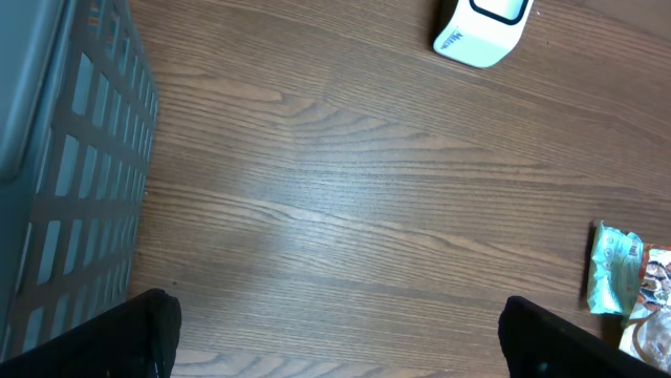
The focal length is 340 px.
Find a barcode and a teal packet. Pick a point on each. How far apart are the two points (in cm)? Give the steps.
Barcode: pixel (634, 242), depth ≈ 47.2 cm
Teal packet: pixel (613, 284), depth ≈ 45.0 cm
Gap in the image plane ≈ 7.1 cm
Depth gap = 47.2 − 45.0 = 2.2 cm
Total distance = √(gap in the image plane² + depth gap²) = √(7.1² + 2.2²) = 7.4 cm
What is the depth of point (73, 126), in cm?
14.2
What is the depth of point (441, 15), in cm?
42.5
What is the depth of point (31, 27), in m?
0.111
